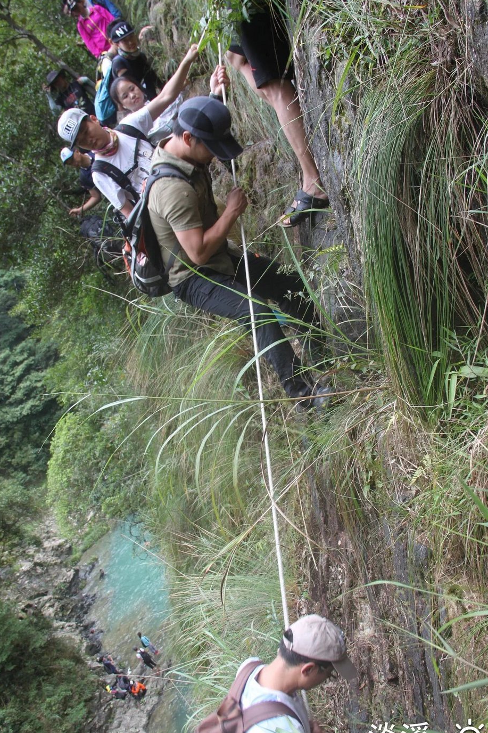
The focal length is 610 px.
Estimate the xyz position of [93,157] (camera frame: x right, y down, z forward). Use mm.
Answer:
(-988, -1376, 4001)

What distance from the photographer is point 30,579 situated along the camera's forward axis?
12597 millimetres

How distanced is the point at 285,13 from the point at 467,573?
2157 mm

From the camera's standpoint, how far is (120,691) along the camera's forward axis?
8696mm

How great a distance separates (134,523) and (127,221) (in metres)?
4.28

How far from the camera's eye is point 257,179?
11.9 feet

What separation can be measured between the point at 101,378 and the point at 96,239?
50.0 inches

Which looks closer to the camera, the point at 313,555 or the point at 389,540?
the point at 389,540

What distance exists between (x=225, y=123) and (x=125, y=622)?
867cm

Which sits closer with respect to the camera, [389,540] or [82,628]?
[389,540]

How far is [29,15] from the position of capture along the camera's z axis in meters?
6.80

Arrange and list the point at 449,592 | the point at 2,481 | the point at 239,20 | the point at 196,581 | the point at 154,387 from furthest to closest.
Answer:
1. the point at 2,481
2. the point at 154,387
3. the point at 196,581
4. the point at 239,20
5. the point at 449,592

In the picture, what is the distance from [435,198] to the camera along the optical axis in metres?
1.63

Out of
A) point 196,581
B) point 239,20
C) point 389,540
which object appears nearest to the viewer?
point 389,540

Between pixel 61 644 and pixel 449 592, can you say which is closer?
pixel 449 592

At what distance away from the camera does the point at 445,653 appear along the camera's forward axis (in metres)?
1.66

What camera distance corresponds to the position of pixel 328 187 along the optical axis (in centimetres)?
226

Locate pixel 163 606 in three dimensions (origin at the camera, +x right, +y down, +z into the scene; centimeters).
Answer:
(-93, 276, 701)

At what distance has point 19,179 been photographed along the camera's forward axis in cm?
603

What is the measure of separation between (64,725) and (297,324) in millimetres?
8917

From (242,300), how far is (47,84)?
458cm

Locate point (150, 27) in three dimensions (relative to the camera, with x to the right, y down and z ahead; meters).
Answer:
(-0.78, -2.82, 5.06)

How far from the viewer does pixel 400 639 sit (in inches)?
75.2
